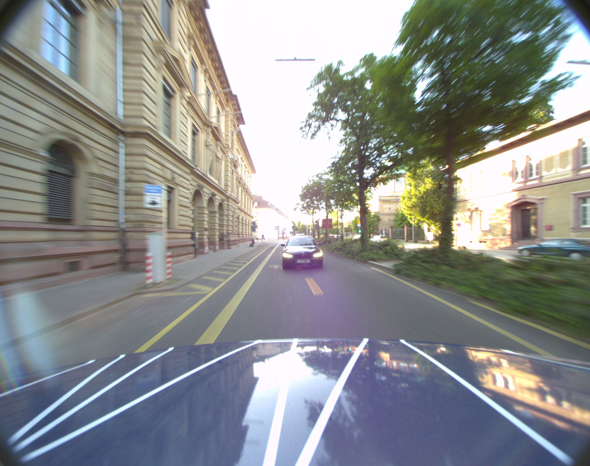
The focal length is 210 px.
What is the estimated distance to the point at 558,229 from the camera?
1674cm

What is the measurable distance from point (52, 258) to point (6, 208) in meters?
1.49

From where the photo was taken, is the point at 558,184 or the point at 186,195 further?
the point at 558,184

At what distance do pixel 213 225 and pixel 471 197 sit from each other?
1134 inches

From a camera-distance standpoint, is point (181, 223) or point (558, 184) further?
point (558, 184)

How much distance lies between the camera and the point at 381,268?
8881 mm

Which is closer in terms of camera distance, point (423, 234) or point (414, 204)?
point (414, 204)

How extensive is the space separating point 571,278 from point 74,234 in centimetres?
1317

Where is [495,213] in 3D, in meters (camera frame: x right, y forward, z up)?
(20.83, 21.68, 2.30)

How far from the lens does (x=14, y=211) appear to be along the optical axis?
16.4 ft

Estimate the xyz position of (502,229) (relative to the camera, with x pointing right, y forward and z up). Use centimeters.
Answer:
(2087, 2094, 55)

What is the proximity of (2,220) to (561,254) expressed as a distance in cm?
2462

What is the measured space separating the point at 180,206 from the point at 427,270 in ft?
38.6

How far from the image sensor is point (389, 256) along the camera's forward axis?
10.6 metres

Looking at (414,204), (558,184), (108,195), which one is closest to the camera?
(108,195)

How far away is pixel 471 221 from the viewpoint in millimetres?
24436

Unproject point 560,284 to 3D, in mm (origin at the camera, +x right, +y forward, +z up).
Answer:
(4942, 3872, -920)

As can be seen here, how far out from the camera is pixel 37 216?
5.45 m

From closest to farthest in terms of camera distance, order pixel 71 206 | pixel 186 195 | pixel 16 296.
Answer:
pixel 16 296 < pixel 71 206 < pixel 186 195

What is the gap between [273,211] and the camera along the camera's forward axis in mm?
77360

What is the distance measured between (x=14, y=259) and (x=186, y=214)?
7342 millimetres

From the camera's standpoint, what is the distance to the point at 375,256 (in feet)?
36.7

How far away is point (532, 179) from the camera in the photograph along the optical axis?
61.1ft
